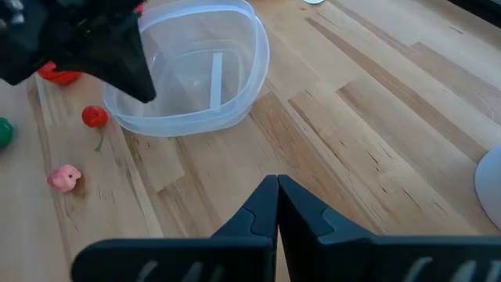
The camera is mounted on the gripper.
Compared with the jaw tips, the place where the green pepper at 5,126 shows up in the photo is higher.
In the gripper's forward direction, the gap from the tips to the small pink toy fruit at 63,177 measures 13.9 cm.
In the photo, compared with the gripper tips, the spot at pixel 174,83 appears higher.
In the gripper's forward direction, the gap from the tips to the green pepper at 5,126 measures 20.8 cm.
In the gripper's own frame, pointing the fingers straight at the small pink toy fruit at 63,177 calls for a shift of 21.2 cm to the left and 7.1 cm down.
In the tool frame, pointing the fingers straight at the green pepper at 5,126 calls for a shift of 32.6 cm to the left and 3.6 cm down.
